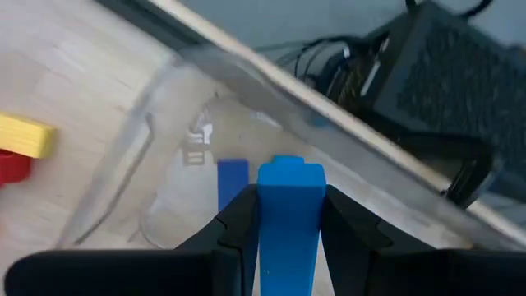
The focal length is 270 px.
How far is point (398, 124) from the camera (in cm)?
52.4
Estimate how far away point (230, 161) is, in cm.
21.3
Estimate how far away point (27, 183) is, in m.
0.21
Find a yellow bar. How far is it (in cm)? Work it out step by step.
Position in the image: (28, 136)
Endpoints: (19, 154), (29, 119)
Size in the image = √((29 − 19)² + (154 − 119)²) = 36 px
True size ≈ 2.6 cm
Distance from the camera = focal length × true size / size in the image = 270 × 2.6 / 36 = 19.5 cm
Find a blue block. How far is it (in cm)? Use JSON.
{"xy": [291, 179], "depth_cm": 9.2}
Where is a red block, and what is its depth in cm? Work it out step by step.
Position in the image: (15, 163)
Endpoints: (16, 154), (16, 182)
Size in the image = 182 − 154 = 28 px
True size ≈ 2.1 cm
Distance from the camera = focal length × true size / size in the image = 270 × 2.1 / 28 = 20.2 cm
